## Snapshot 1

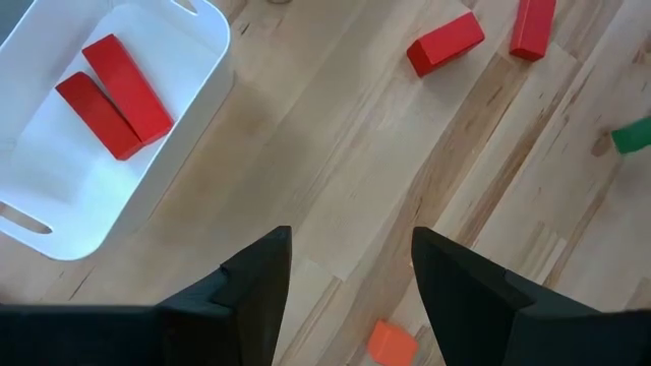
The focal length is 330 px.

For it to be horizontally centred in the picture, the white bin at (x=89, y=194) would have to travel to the right.
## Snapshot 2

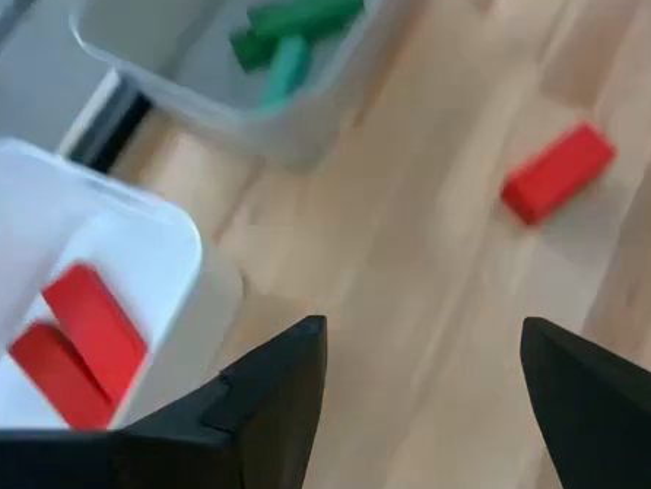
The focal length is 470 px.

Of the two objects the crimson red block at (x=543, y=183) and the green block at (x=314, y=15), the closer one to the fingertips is the crimson red block.
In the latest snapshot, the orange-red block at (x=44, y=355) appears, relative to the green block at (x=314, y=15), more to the left.
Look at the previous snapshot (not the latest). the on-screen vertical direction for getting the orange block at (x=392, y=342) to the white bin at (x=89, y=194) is up
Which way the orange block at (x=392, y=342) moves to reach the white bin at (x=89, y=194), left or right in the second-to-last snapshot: left.
